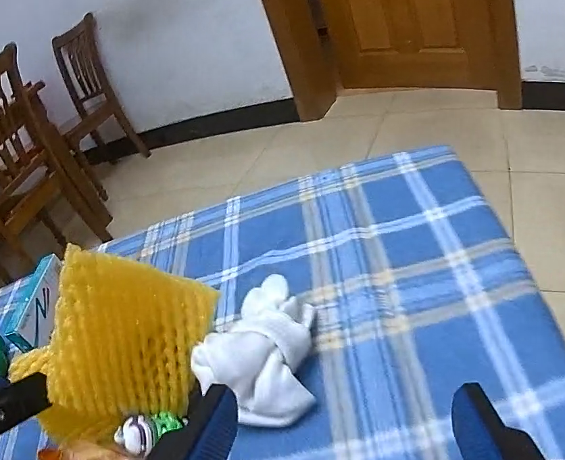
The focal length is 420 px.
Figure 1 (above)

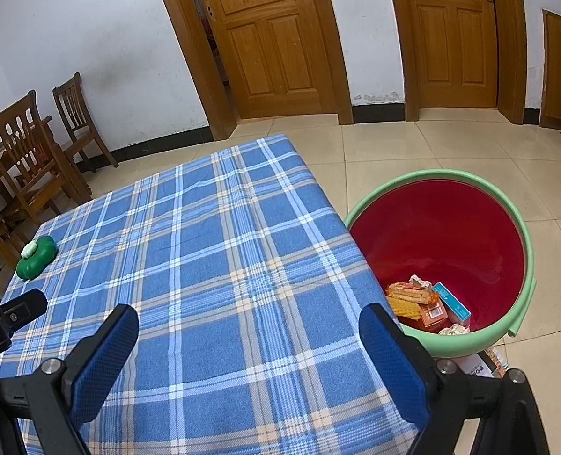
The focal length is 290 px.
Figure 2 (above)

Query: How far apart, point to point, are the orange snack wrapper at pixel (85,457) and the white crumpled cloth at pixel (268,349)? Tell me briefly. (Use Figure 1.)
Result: roughly 10.7 centimetres
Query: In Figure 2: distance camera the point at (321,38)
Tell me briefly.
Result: Maybe 154.5 centimetres.
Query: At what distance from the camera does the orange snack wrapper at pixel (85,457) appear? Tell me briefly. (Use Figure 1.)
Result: Approximately 16.2 centimetres.
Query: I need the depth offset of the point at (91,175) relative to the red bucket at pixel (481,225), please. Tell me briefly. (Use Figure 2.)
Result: Roughly 187.5 centimetres.
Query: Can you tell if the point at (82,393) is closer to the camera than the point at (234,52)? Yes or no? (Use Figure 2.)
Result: Yes
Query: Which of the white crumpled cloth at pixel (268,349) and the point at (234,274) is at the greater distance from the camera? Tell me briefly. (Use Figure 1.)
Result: The point at (234,274).
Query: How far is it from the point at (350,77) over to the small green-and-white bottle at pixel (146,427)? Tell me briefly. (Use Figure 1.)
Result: Straight line: 204.4 centimetres.
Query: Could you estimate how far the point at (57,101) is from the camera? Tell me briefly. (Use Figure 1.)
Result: 233.2 centimetres, roughly.
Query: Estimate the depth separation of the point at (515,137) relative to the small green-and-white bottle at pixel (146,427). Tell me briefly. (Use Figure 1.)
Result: Estimated 112.0 centimetres.
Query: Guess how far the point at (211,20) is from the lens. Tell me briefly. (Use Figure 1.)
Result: Roughly 172.0 centimetres from the viewpoint.
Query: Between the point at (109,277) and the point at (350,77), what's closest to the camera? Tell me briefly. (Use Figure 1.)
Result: The point at (109,277), it seems.
